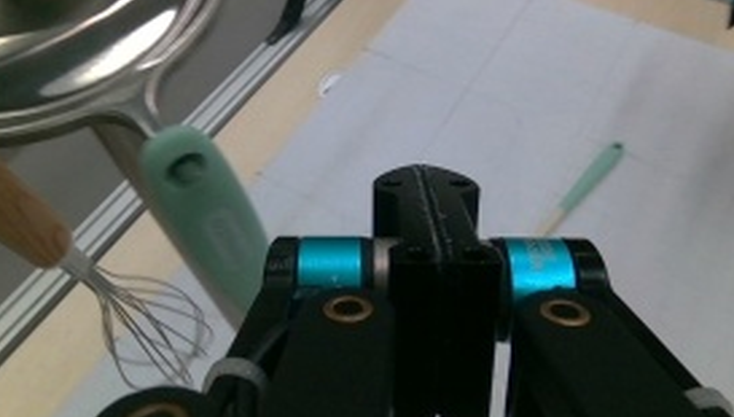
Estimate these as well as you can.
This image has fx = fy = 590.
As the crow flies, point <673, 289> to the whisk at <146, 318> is 0.453 meters.
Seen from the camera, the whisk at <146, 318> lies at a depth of 0.507 meters.
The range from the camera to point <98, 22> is 0.121 meters.
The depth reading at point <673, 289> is 0.499 meters.
